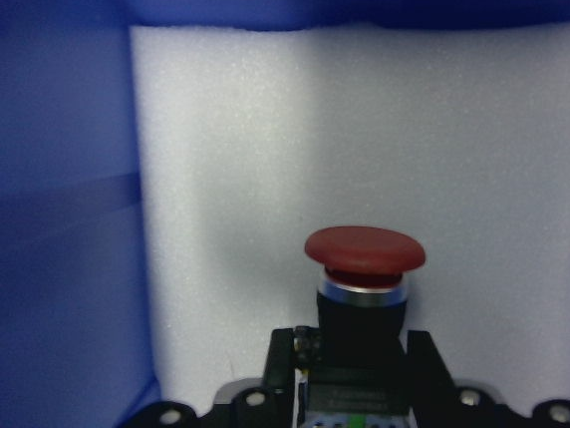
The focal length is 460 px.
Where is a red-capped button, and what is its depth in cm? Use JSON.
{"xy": [355, 250], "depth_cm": 13.5}
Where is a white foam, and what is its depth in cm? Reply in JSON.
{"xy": [452, 139], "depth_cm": 17.3}
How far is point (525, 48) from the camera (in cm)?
16.8
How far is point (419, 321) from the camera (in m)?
0.182
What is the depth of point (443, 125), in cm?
17.2
